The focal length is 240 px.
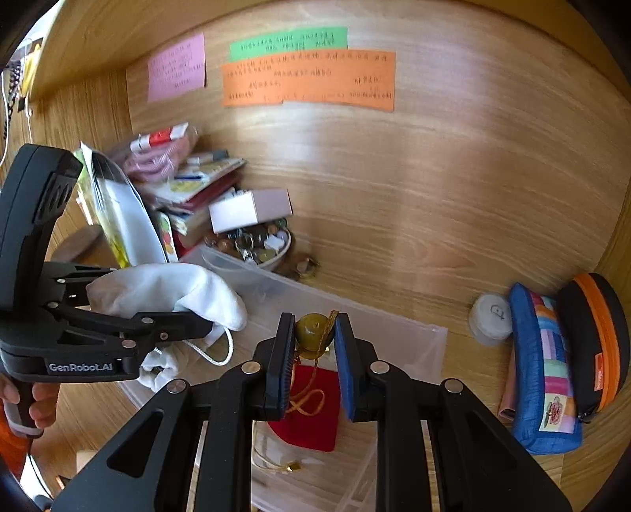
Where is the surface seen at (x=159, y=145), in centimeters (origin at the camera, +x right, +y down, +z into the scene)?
(-19.6, -15.0, 24.3)

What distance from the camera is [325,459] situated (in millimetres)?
148

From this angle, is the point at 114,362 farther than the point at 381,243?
No

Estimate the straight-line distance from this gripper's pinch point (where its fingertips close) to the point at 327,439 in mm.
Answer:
104

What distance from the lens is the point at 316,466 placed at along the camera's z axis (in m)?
0.14

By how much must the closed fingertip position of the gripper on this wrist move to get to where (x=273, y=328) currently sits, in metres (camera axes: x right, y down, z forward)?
(-0.042, 0.035, 0.124)

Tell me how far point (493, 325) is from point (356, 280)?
18.9cm

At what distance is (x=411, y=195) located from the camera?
9.25 inches

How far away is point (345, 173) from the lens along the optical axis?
0.826 ft

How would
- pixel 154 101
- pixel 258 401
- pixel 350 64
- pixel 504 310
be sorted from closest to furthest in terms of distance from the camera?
pixel 258 401 < pixel 350 64 < pixel 504 310 < pixel 154 101

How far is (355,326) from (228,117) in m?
0.29

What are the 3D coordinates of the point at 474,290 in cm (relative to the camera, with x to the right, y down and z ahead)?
(20.7, 3.7, 25.8)

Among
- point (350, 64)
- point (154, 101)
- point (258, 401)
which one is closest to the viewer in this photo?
point (258, 401)

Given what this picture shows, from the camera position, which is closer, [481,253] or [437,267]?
[481,253]

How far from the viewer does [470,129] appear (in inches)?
6.62

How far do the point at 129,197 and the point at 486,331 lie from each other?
0.45 meters

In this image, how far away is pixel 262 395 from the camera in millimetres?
67

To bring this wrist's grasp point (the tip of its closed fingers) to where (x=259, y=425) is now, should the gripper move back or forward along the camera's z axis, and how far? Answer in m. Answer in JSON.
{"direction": "forward", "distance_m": 0.041}

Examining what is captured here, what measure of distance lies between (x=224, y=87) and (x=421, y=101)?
9.11 inches

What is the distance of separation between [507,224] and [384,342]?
7.27 inches

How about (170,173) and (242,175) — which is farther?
(242,175)

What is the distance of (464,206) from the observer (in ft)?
0.70

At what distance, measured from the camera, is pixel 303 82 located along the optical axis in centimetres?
20.4

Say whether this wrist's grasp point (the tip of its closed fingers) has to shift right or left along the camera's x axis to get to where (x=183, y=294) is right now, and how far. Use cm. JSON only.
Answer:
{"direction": "left", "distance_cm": 8.0}

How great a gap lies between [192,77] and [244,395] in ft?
1.22

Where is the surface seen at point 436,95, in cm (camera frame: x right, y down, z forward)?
(11.5, -15.3, 16.4)

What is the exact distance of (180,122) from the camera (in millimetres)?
290
